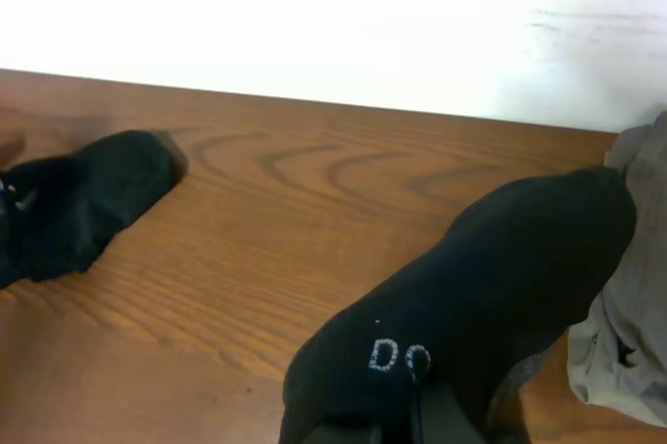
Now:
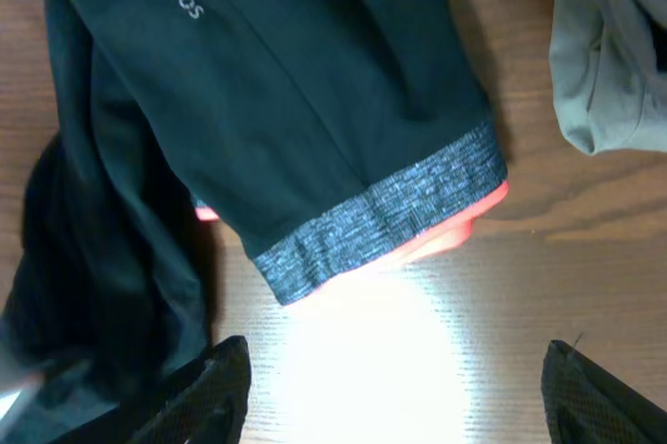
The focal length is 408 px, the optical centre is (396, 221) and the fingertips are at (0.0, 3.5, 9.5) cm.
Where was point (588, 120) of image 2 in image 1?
[586, 382]
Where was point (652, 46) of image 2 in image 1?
[617, 350]
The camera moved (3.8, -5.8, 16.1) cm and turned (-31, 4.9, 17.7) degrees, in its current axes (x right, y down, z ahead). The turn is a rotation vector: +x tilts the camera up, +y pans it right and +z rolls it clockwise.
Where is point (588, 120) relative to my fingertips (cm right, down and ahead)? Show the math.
In image 1: (586, 382)
Lens distortion: small
Corrected for the turn = (586, 382) rotated by (31, -4.9, -17.7) degrees = (545, 99)
Disparity in x = 545 - 588 = -43 px
Pixels from centre = 545 - 396 = 149 px
Depth = (focal length * move right - pixels from centre * move ahead) / disparity = (408 * 3.8 - 149 * 16.1) / (-43) = (1550.4 - 2398.9) / (-43) = -848.5 / (-43) = 19.7 cm
Right of the camera = (x - centre x) * depth / focal length = (588 - 396) * 19.7 / 408 = 9.3 cm
Down from the camera = (y - centre y) * depth / focal length = (120 - 221) * 19.7 / 408 = -4.9 cm
From the fingertips = (right, down, depth) - fingertips = (9.3, -4.9, 19.7) - (0.0, 3.5, 9.5) = (9.3, -8.4, 10.2) cm
Between the fingers? no
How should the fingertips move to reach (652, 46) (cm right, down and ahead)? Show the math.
In image 1: (617, 350)
Lens distortion: small
Corrected for the turn = (617, 350) rotated by (31, -4.9, -17.7) degrees = (572, 59)
Disparity in x = 572 - 652 = -80 px
Pixels from centre = 572 - 396 = 176 px
Depth = (focal length * move right - pixels from centre * move ahead) / disparity = (408 * 3.8 - 176 * 16.1) / (-80) = (1550.4 - 2833.6) / (-80) = -1283.2 / (-80) = 16.0 cm
Right of the camera ≈ 10.2 cm
Down from the camera ≈ -7.0 cm
From the fingertips = (right, down, depth) - fingertips = (10.2, -7.0, 16.0) - (0.0, 3.5, 9.5) = (10.2, -10.5, 6.5) cm
Between the fingers? no
